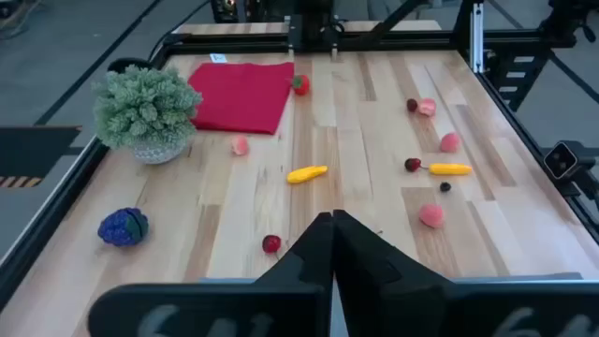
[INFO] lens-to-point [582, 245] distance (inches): 15
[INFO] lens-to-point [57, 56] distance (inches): 103
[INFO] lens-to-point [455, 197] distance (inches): 18
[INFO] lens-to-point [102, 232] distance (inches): 15
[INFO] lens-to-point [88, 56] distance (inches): 103
